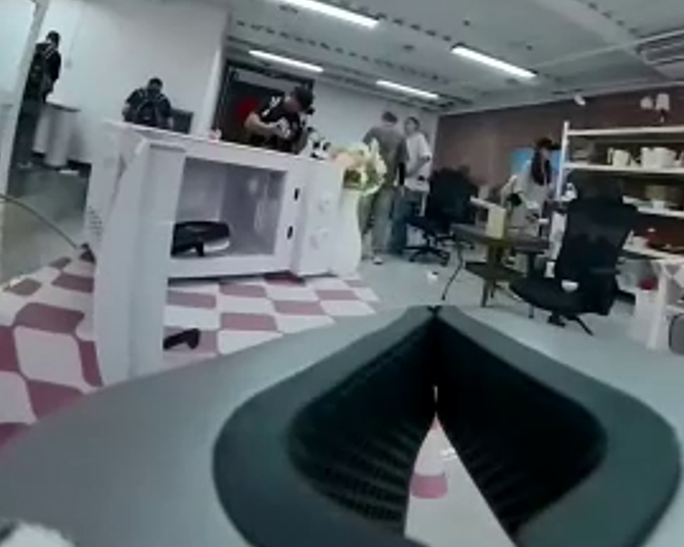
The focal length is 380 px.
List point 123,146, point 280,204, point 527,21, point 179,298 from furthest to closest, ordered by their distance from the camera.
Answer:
point 527,21 > point 280,204 > point 179,298 > point 123,146

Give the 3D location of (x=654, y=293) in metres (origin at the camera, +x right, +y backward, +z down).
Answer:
(2.740, -2.879, 0.403)

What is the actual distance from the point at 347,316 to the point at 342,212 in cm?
28.0

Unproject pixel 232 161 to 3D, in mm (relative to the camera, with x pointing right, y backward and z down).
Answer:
(-199, -672, -187)

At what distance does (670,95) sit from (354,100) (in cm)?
388.4

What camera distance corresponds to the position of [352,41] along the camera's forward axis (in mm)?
4096

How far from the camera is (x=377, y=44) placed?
4.062m

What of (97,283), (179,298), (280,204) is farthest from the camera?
(280,204)

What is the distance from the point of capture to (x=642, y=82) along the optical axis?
305.4 cm

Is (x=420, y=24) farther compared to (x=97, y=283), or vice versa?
(x=420, y=24)

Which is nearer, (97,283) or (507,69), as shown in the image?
(97,283)

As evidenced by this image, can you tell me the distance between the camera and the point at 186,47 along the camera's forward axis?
3.932m

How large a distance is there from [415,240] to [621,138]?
2.883m

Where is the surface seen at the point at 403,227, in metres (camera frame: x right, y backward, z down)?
(0.730, -4.691, -0.537)

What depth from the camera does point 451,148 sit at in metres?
5.079

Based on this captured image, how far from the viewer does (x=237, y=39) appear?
161.27 inches

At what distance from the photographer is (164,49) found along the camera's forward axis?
153.12 inches

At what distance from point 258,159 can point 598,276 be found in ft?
6.462

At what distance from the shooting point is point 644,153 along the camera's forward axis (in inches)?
117.65

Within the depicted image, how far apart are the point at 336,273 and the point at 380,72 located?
420.0cm

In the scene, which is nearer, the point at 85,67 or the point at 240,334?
the point at 240,334

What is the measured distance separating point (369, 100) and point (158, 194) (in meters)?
4.902

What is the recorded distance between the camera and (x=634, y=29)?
8.357 feet
